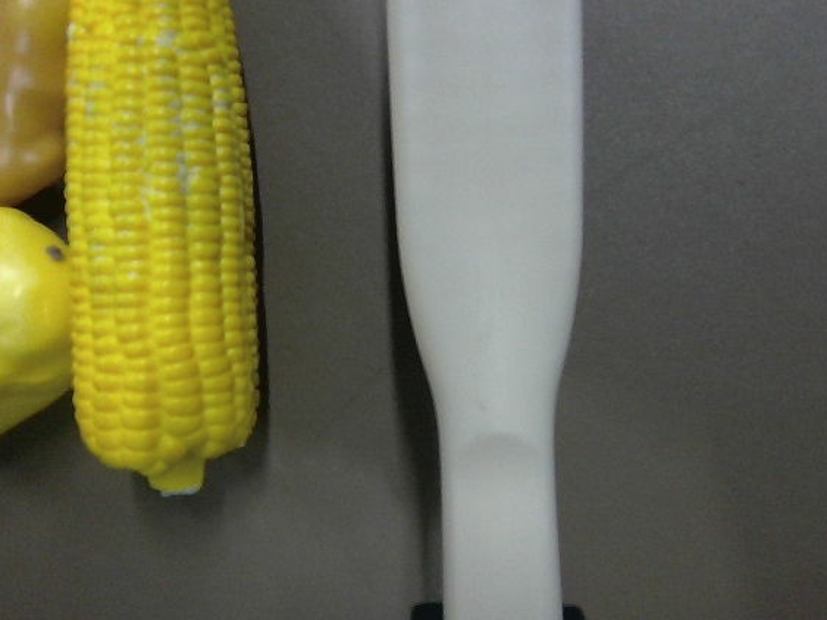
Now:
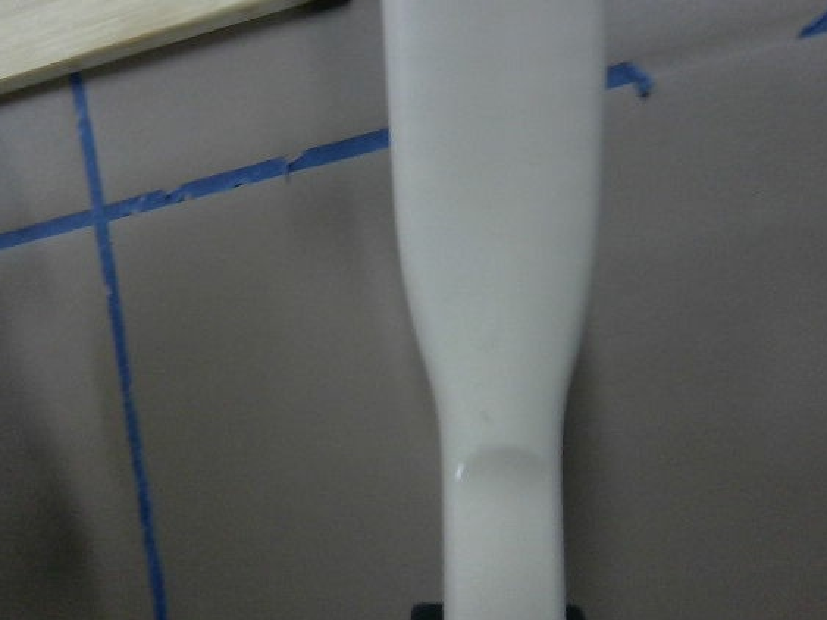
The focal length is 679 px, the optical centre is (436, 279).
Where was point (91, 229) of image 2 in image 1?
out of view
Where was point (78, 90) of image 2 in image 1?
out of view
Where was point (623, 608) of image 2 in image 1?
[702, 442]
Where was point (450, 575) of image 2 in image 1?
moved
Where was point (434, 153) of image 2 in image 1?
moved
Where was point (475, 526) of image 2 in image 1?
moved
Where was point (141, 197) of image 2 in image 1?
out of view
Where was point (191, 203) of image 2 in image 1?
out of view
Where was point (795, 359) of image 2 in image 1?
out of view
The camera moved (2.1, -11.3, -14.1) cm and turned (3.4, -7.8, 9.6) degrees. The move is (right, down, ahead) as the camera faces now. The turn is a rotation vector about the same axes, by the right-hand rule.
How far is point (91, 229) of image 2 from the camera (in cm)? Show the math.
Match in image 1: out of view, so can't triangulate
Depth ≈ 40.2 cm
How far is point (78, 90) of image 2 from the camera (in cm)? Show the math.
Match in image 1: out of view, so can't triangulate
Depth ≈ 40.0 cm
